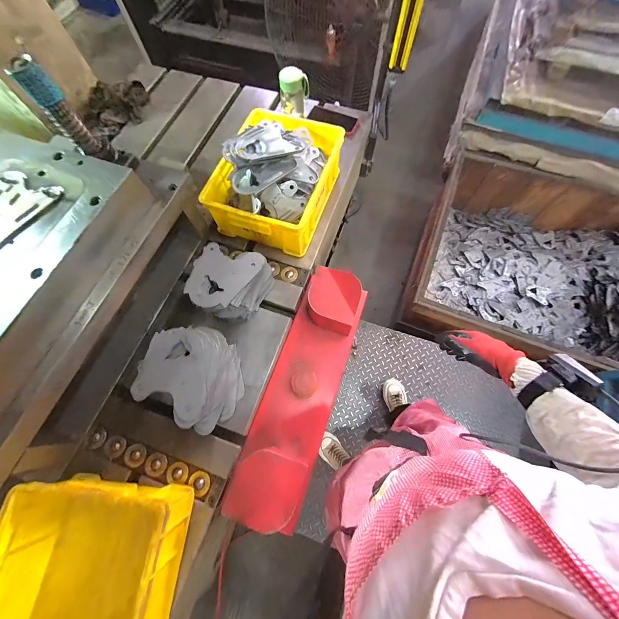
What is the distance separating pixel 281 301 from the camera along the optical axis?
2.283ft

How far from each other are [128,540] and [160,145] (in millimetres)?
1067

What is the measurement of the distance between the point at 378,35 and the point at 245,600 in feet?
9.331

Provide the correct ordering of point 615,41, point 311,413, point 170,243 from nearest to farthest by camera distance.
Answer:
point 311,413, point 170,243, point 615,41

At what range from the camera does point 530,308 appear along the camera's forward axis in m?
1.776

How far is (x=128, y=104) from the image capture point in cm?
94.1

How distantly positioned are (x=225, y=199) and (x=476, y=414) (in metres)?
1.449

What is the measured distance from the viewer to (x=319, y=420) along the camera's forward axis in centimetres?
61.8

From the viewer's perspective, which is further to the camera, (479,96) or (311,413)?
(479,96)

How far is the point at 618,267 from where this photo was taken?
1728 mm

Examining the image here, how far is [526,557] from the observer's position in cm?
17.6

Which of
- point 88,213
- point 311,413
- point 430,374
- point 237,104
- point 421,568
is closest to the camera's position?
point 421,568

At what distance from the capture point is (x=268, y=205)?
2.195ft

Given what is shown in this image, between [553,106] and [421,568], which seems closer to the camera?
[421,568]

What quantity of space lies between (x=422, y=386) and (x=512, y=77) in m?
2.035

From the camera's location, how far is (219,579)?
123.5 cm

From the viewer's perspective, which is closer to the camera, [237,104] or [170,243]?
[170,243]

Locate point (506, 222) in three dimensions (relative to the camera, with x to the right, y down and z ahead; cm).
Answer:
(150.0, -66.4, 208.5)

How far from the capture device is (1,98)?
2.660ft

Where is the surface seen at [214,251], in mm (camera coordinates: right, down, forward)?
(-205, -126, 594)

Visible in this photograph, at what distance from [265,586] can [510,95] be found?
3.245 metres

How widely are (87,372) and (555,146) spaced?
2882 mm

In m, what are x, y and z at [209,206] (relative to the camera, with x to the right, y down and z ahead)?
(-0.237, -0.243, 0.651)
